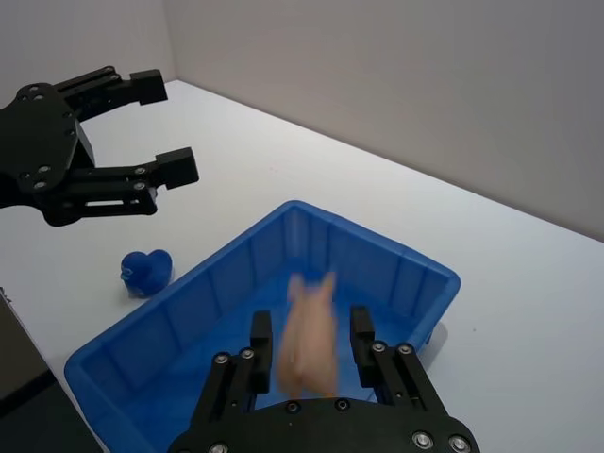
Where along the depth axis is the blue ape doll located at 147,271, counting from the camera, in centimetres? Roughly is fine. 36 cm
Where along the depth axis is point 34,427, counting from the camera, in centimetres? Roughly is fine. 87 cm
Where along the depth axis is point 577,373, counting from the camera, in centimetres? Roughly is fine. 31 cm
